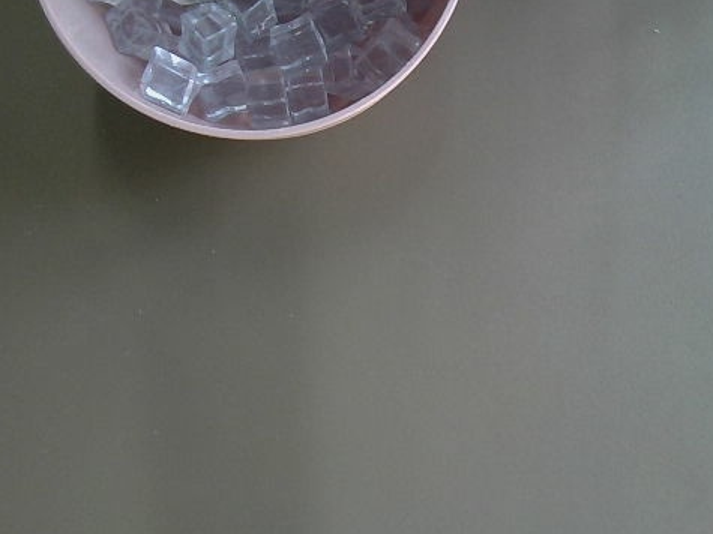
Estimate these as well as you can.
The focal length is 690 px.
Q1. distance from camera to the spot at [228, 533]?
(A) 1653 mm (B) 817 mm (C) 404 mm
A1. C

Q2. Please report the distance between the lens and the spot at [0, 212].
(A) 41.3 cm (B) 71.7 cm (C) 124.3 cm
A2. A

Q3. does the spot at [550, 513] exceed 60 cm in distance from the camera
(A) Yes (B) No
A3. B

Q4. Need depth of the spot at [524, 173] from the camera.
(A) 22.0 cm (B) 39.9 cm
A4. B

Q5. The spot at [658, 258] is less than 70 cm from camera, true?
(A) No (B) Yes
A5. B

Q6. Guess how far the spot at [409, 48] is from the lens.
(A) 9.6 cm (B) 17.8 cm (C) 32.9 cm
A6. C

